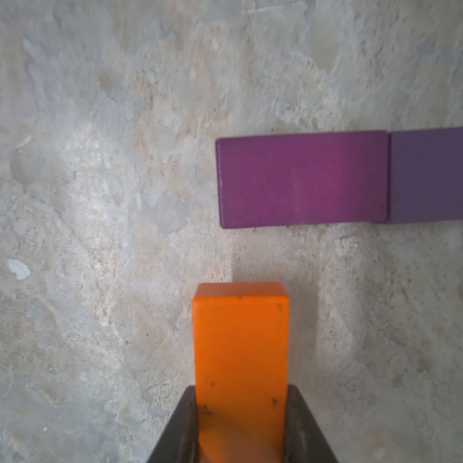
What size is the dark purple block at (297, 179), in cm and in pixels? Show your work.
Actual size ≈ 6.2 cm
Edge pixels: (218, 183), (387, 175)
Apparent size = sqrt((387 - 218)^2 + (183 - 175)^2) = 169 px
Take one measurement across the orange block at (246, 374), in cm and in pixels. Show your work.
Actual size ≈ 2.8 cm
Edge pixels: (196, 375), (287, 374)
Apparent size = sqrt((287 - 196)^2 + (375 - 374)^2) = 91 px
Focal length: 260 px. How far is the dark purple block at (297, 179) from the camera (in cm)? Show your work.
Distance = focal length * actual size / apparent size = 260 * 6.2 / 169 = 9.5 cm
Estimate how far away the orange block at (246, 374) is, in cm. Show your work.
Distance = focal length * actual size / apparent size = 260 * 2.8 / 91 = 8.0 cm
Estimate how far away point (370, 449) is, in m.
0.13
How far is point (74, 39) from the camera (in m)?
0.10
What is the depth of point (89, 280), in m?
0.11
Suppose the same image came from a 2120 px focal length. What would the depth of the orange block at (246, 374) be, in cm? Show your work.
Distance = focal length * actual size / apparent size = 2120 * 2.8 / 91 = 65.2 cm
